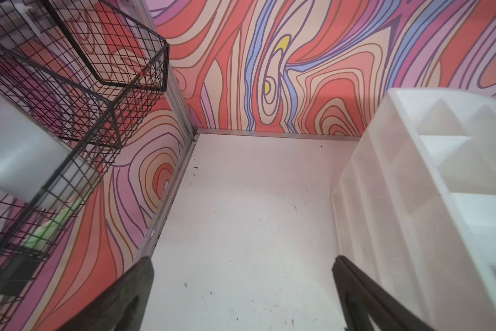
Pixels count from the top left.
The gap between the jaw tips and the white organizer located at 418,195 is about 184 millimetres.
